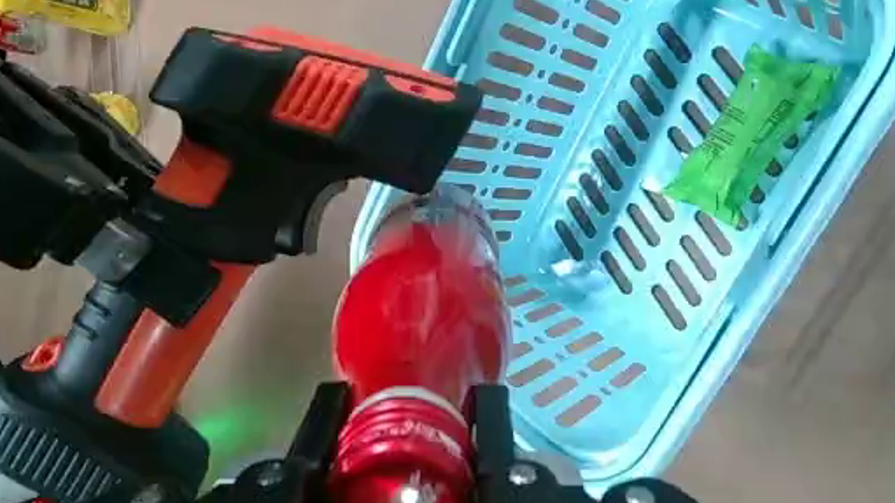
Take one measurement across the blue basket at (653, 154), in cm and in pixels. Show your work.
Physical span: about 23.3 cm
Edges: (442, 20), (807, 253)
Apparent span = sqrt((807 - 442)^2 + (253 - 20)^2) = 433 px
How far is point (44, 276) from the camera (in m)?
1.087
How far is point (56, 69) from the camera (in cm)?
107.4
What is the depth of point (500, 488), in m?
0.105
